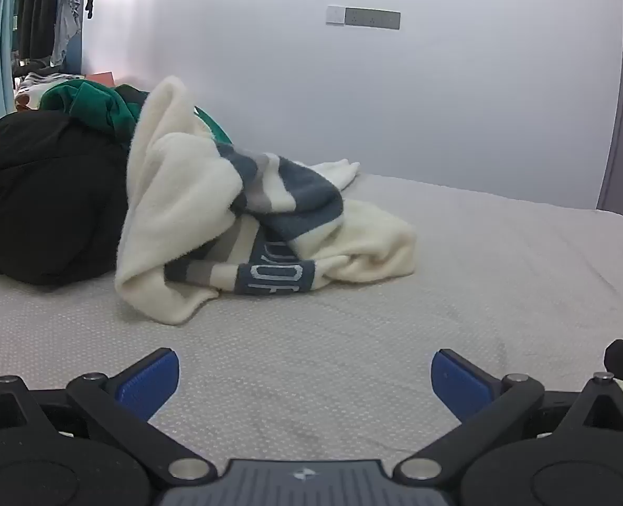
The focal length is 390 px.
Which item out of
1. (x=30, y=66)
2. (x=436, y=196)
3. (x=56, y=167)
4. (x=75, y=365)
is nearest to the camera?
(x=75, y=365)

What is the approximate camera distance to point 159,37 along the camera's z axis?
180.1 cm

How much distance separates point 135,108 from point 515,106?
1.76 metres

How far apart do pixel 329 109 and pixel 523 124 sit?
38.53 inches

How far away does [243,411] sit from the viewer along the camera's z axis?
0.33m

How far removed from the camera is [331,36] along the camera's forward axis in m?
1.70

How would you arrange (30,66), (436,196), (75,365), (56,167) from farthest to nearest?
(30,66), (436,196), (56,167), (75,365)

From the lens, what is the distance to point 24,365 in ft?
1.11

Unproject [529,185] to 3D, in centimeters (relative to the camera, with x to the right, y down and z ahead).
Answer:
(112.5, -35.6, 180.1)

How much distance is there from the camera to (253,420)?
320 mm

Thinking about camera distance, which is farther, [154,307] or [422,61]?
[422,61]

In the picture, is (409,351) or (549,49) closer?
(409,351)

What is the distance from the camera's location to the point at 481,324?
0.45 m

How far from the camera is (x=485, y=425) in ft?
0.24

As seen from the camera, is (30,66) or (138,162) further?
(30,66)

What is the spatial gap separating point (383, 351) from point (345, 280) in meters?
0.14

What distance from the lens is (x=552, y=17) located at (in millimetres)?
1428

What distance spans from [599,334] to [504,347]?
167 millimetres

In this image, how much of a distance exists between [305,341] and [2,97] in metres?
1.65

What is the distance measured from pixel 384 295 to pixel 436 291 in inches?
2.96

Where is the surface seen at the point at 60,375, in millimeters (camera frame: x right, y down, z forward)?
(-264, 126, 339)

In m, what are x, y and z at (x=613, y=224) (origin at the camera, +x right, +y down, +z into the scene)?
(0.798, -0.083, 0.821)

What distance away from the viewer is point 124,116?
1.756ft
